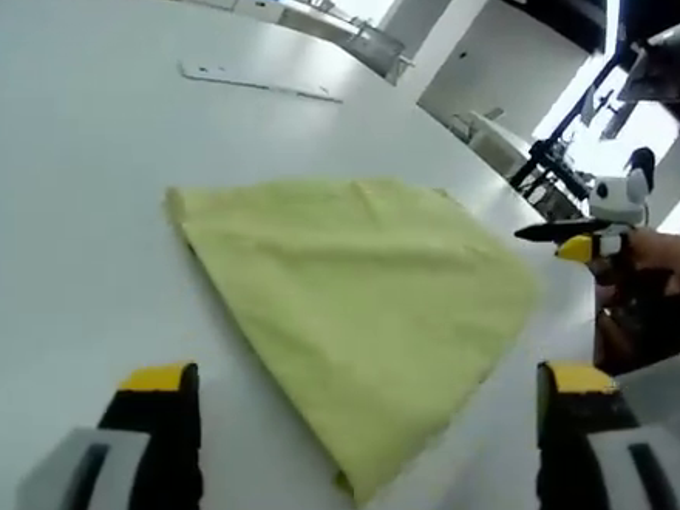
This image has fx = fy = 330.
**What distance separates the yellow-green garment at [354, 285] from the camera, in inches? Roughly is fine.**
Roughly 9 in from the viewpoint.

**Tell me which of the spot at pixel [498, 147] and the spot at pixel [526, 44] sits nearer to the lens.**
The spot at pixel [498, 147] is nearer the lens.

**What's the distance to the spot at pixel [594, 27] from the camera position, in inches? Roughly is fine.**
99 in, roughly.

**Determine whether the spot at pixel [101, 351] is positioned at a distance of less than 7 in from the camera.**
Yes

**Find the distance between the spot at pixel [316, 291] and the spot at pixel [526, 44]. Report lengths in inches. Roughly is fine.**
Just about 215 in.

